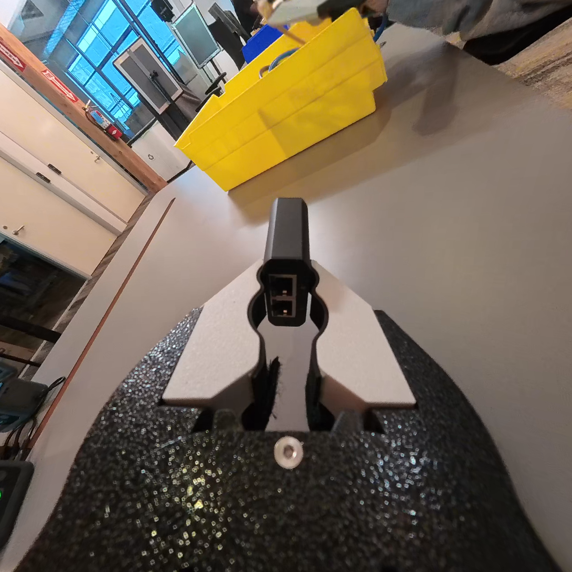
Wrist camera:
Q: Compute the depth of pixel (448, 327) in camera coordinates. Roughly is fine. Say it as you would aloud.
A: Thirteen centimetres.
Q: Compute the depth of pixel (329, 279) in camera coordinates. Roughly is fine. Say it as you would aloud.
A: Eleven centimetres.
Q: Compute the depth of pixel (191, 137) in camera coordinates. Roughly is fine. Say it as you would aloud.
A: Thirty-five centimetres.
Q: Compute the depth of pixel (478, 262) in camera coordinates. Roughly is fine. Say it as you would aloud.
A: Fourteen centimetres.
Q: Compute the depth of pixel (391, 300) in camera coordinates. Roughly is fine. Say it as you would aloud.
A: Sixteen centimetres.
Q: Compute the depth of pixel (335, 253) in camera coordinates. Roughly is fine. Say it as you would aloud.
A: Twenty-one centimetres.
